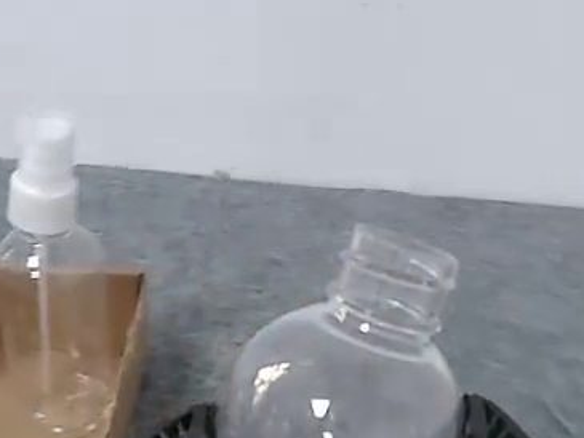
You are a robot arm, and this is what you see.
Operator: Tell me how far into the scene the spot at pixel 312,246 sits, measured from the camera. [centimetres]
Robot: It's 47 cm away.
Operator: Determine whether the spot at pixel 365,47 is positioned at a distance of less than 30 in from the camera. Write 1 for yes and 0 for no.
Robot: 1
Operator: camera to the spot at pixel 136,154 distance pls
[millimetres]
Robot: I'd say 526 mm.
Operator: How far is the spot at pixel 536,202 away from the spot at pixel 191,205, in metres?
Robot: Roughly 0.25 m.
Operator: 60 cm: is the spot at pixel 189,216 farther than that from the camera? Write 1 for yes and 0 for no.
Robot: 0
